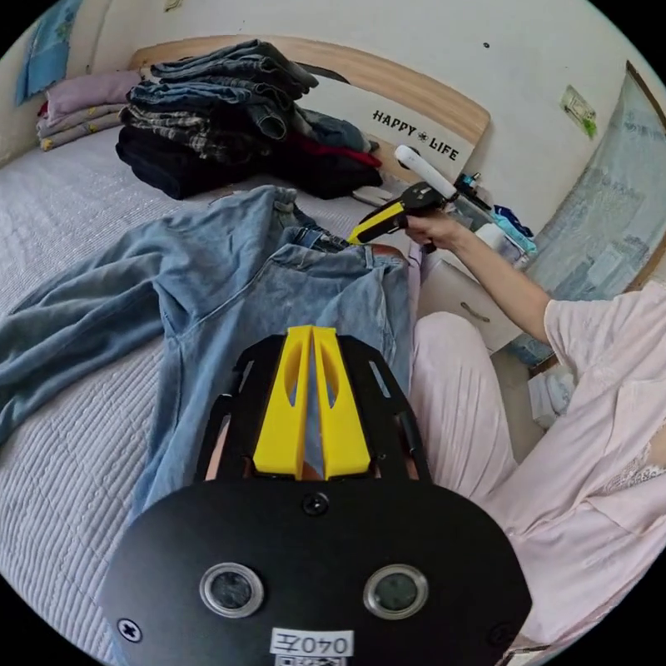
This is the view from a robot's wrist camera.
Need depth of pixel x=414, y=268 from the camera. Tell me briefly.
In this image, the depth of pixel x=414, y=268 is roughly 69.1 centimetres.

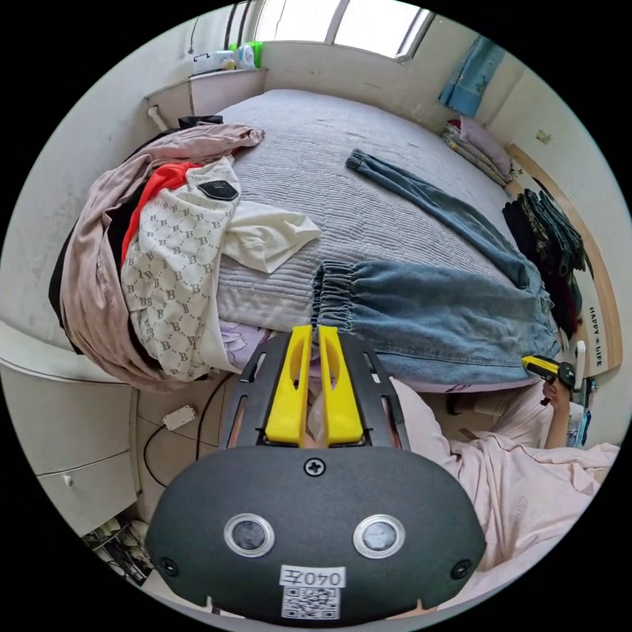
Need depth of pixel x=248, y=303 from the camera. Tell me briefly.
In this image, the depth of pixel x=248, y=303 is roughly 29.1 centimetres.

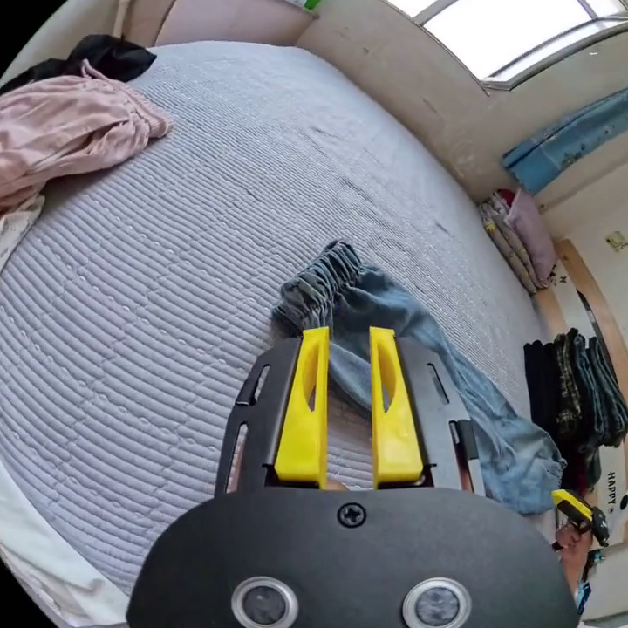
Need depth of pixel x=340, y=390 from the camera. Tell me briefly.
In this image, the depth of pixel x=340, y=390 is roughly 30.7 centimetres.

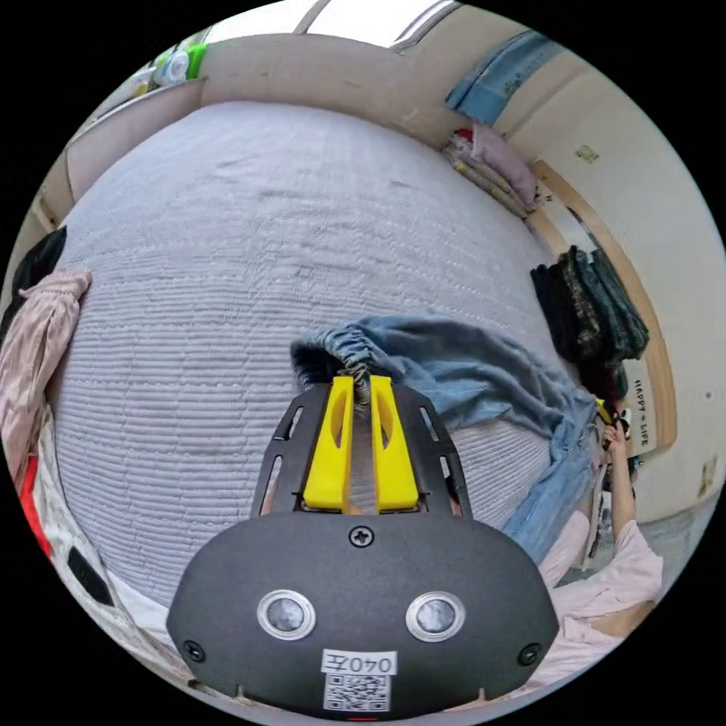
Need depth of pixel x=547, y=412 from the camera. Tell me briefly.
In this image, the depth of pixel x=547, y=412 is roughly 44.7 centimetres.

